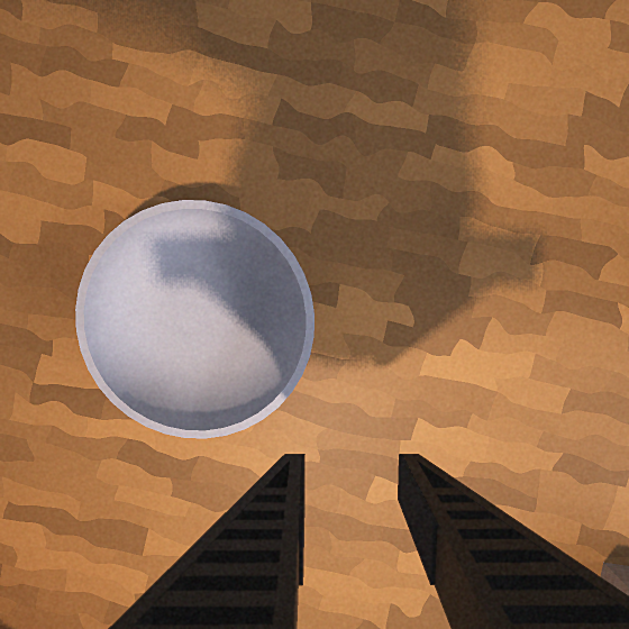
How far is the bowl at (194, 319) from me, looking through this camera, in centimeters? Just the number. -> 17.1
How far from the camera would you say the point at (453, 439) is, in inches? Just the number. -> 7.0
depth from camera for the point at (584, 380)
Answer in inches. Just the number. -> 6.9
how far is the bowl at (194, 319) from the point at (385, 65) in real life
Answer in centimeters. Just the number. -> 12.5
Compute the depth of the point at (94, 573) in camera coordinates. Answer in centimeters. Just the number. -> 18.6
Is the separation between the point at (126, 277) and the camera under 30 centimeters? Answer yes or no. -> yes
